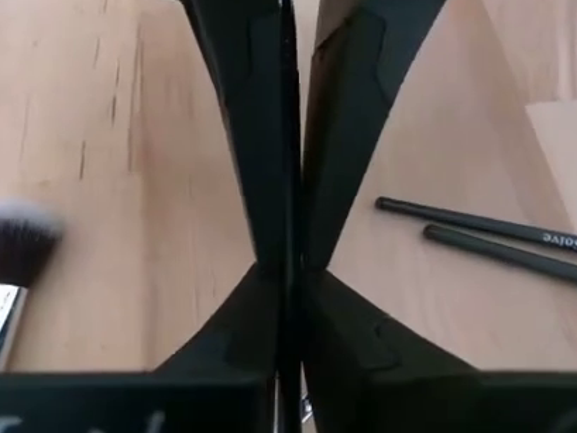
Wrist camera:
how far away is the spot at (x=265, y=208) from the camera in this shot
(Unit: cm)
9.1 cm
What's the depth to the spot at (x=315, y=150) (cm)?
9.1 cm
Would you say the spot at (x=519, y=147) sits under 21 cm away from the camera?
yes
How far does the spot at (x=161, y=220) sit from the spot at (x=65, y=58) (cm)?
8.0 cm
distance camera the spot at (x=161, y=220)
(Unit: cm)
14.6 cm
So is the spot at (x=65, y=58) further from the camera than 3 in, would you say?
yes
